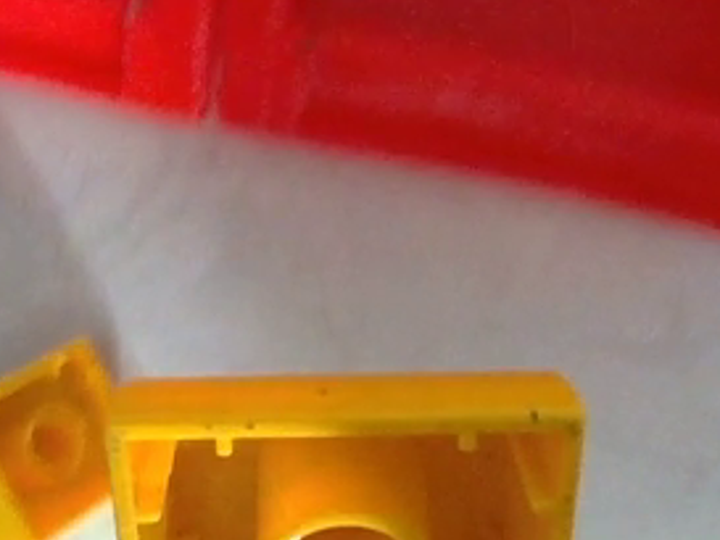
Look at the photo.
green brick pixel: not in frame
distance from the surface at (383, 514) to the small yellow brick at (27, 443): 14 cm
depth order the surface at (323, 43) vs the surface at (98, 117) - farther: the surface at (98, 117)
